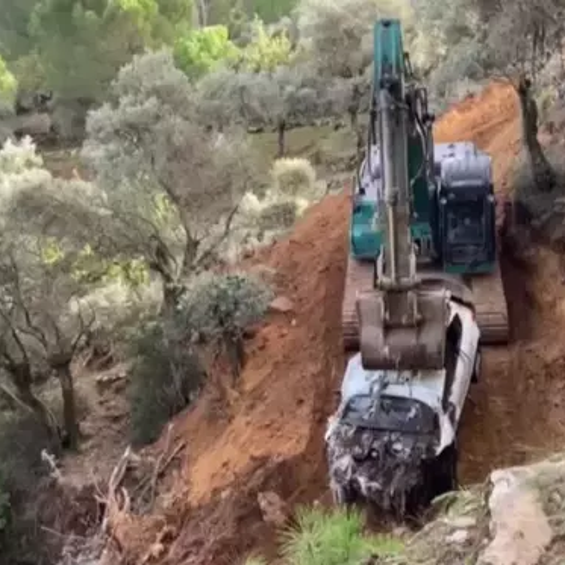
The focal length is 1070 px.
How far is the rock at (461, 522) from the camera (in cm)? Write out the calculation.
Edges: (447, 522), (476, 522)
Physical size ≈ 15.4 cm
Apparent size = 476 − 447 = 29 px
Distance from the camera = focal length × physical size / apparent size = 1070 × 15.4 / 29 = 568.2 cm
